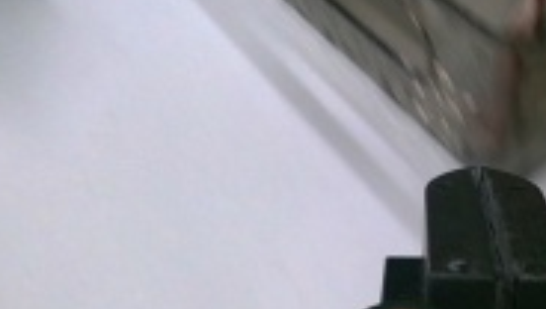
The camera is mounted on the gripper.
Q: what depth is the surface at (206, 132) at
A: 26.2 centimeters
Q: Are the camera and the surface at (434, 31) separated by more than 40 centimeters? (Y/N)
A: N
Q: The surface at (363, 10) — depth?
A: 22.8 centimeters
Q: Camera-to-surface at (206, 57) range?
A: 28.5 centimeters
Q: What is the depth value of the surface at (351, 265)?
A: 21.2 centimeters
